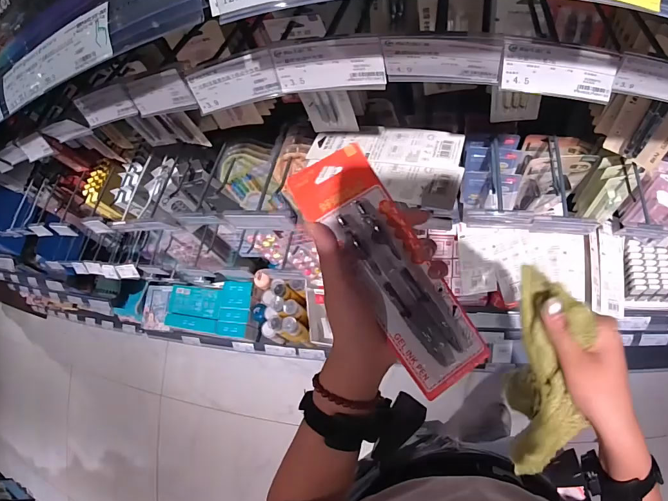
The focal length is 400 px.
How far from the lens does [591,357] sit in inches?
9.15

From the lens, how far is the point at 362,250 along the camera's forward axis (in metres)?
0.303

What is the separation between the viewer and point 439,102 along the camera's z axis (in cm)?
59.1

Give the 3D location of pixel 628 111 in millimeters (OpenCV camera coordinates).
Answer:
(322, -170, 338)

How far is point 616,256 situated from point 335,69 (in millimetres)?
642

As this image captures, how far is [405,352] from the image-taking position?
300mm

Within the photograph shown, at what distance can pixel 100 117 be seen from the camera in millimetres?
343

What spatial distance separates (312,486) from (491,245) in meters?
0.553

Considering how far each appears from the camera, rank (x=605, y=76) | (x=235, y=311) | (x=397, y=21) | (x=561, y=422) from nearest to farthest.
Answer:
(x=605, y=76) → (x=561, y=422) → (x=397, y=21) → (x=235, y=311)

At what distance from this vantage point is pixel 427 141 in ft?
1.617

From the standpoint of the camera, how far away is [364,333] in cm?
29.2

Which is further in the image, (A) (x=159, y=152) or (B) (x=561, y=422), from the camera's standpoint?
(A) (x=159, y=152)

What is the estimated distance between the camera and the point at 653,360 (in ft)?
3.129

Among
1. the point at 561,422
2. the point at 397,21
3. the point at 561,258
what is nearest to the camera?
the point at 561,422

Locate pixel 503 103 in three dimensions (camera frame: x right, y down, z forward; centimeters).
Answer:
(20.5, -19.1, 44.2)

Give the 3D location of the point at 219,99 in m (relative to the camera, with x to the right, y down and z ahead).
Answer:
(-0.099, -0.122, 0.301)

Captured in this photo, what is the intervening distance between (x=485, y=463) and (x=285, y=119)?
0.587 meters

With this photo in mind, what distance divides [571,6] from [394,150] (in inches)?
11.53

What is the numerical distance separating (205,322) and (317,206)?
1.167m

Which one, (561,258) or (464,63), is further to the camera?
(561,258)

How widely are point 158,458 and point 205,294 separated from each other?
0.808 meters

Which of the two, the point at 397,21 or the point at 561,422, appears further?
the point at 397,21

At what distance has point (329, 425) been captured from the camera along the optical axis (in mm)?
307
